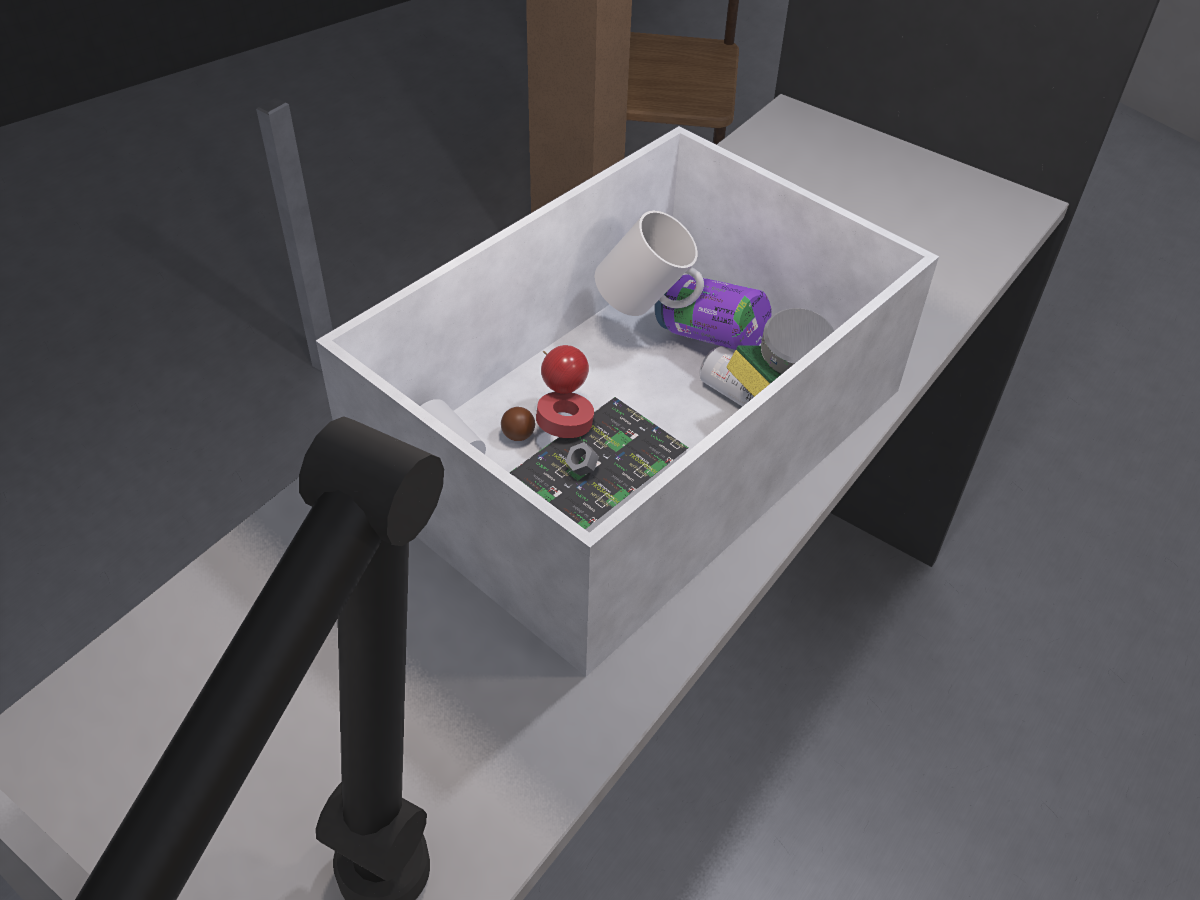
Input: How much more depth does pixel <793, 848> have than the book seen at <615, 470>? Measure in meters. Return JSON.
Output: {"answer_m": 0.70}
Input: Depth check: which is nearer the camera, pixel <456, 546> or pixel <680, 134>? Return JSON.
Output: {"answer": "pixel <456, 546>"}
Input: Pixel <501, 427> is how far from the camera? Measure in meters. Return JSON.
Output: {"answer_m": 1.40}
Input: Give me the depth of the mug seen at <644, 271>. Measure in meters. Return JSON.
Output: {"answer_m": 1.40}
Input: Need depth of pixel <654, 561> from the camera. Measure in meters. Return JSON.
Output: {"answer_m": 1.16}
